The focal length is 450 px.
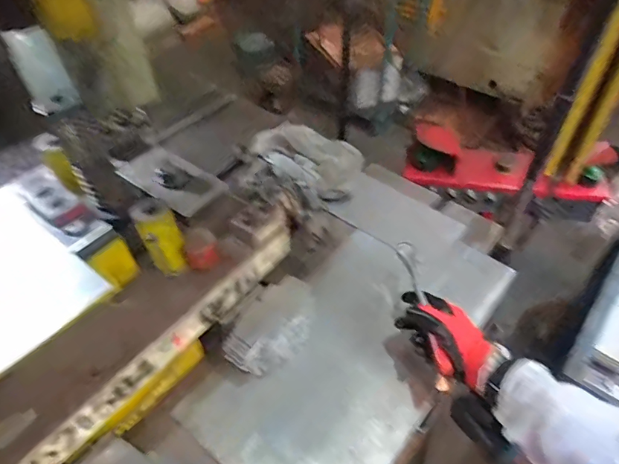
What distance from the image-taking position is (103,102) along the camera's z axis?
97.8 cm

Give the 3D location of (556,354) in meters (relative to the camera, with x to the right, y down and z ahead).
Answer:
(1.050, 0.521, 1.834)

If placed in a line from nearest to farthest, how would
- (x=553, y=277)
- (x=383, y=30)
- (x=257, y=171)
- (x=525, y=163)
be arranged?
(x=257, y=171) < (x=525, y=163) < (x=553, y=277) < (x=383, y=30)

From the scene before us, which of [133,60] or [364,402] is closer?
[364,402]

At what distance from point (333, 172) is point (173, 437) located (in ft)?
1.666

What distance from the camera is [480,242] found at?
784 mm

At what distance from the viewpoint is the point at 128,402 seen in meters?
0.527

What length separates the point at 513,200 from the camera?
50.08 inches

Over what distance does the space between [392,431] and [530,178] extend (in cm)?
90.3

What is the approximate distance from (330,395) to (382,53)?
2.071m

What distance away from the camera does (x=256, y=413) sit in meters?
0.594

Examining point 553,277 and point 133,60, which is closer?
point 133,60

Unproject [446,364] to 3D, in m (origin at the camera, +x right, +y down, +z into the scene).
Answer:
(0.166, 0.160, 0.529)

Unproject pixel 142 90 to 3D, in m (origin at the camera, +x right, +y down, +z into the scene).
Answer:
(-0.366, -0.313, 1.017)

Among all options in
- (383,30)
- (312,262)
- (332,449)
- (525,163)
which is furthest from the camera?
(383,30)

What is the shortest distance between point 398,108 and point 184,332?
244.9 cm

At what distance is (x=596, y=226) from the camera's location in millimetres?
1348

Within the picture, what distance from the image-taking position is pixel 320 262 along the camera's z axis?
754 millimetres

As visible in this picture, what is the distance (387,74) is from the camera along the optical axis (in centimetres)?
244.9

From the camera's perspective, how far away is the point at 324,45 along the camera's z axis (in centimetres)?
256.9

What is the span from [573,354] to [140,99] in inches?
55.83

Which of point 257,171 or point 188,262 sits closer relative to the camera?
point 188,262

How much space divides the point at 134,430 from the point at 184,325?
14.6cm
